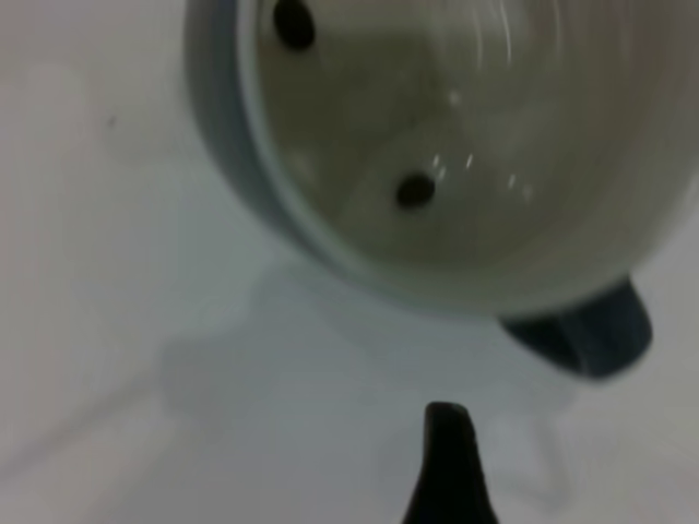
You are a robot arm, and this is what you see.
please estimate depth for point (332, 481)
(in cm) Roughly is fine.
22 cm
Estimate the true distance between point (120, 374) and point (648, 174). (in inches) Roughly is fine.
7 in
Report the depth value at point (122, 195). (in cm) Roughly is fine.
18 cm
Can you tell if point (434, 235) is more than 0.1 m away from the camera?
yes
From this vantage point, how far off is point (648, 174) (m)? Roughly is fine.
0.22 m
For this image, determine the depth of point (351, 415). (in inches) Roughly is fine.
9 in
